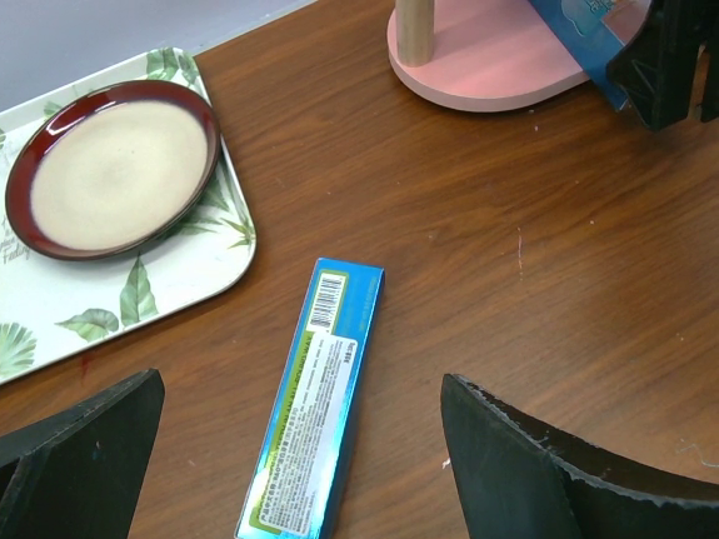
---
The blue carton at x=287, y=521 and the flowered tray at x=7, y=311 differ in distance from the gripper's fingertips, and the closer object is the blue carton.
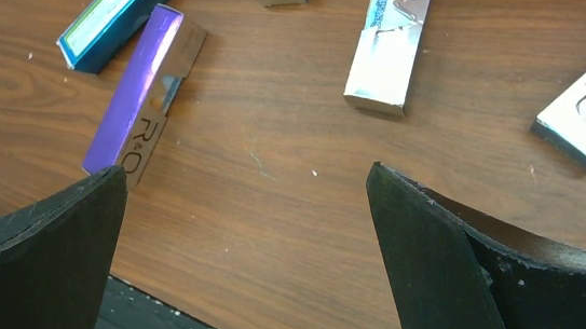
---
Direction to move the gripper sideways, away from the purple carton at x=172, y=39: right.
